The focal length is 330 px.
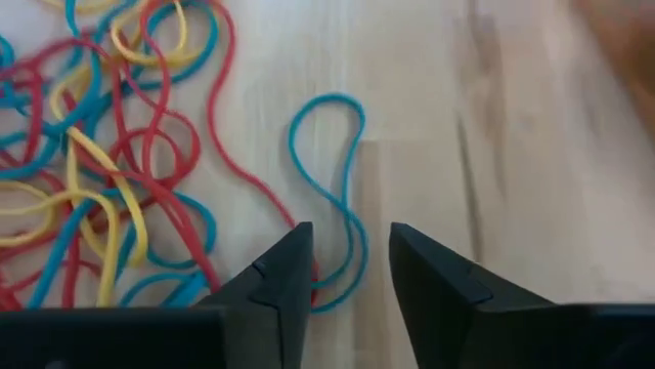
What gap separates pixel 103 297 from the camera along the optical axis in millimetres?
108

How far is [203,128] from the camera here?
13.4 centimetres

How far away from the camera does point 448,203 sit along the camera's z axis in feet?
0.409

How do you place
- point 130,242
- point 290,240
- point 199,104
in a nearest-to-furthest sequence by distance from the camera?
point 290,240, point 130,242, point 199,104

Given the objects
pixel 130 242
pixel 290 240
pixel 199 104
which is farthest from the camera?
pixel 199 104

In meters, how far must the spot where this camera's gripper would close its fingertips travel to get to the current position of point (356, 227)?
0.011

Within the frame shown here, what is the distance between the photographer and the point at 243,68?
143 millimetres

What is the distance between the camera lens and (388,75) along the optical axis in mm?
142

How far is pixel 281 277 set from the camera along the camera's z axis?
68 mm

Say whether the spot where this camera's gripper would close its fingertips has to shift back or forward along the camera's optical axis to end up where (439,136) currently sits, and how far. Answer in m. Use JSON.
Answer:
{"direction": "forward", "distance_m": 0.024}

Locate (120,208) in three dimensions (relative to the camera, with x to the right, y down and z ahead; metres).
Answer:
(-0.074, 0.009, 0.120)

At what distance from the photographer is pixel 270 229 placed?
0.121 m

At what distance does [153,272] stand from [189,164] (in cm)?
4.0

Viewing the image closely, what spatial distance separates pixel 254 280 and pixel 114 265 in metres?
0.071

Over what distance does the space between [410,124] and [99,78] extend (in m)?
0.126

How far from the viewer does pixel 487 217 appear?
0.123m

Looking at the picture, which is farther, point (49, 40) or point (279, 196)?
point (49, 40)

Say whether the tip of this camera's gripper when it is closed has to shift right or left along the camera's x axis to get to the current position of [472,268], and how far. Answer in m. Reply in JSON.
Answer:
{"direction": "right", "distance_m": 0.023}

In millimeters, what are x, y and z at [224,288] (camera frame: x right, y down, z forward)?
(-19, 20, 63)

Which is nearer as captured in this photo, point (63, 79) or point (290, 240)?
point (290, 240)

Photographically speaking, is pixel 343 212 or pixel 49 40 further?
pixel 49 40

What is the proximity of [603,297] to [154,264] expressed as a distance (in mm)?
156

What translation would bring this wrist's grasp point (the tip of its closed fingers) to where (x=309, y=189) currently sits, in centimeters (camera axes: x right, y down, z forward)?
(-1.7, -1.6, 1.7)

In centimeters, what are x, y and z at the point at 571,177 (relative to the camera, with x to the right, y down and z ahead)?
(9.5, -0.2, 12.8)

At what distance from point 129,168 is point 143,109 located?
0.085 feet

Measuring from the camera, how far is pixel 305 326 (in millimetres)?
88
